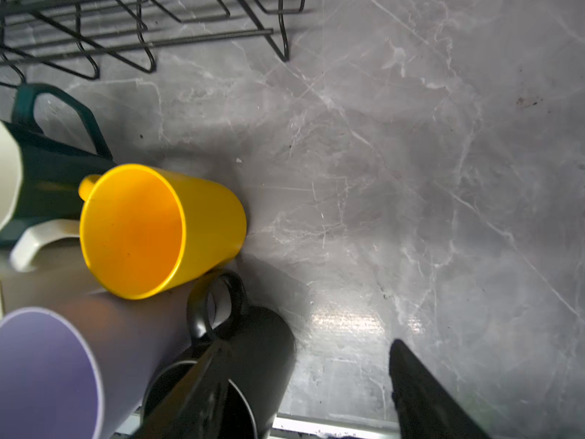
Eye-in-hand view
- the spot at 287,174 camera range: 23.9 centimetres.
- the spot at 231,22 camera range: 25.0 centimetres.
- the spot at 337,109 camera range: 22.7 centimetres.
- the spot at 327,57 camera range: 22.8 centimetres.
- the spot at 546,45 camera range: 18.6 centimetres.
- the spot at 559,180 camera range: 18.5 centimetres.
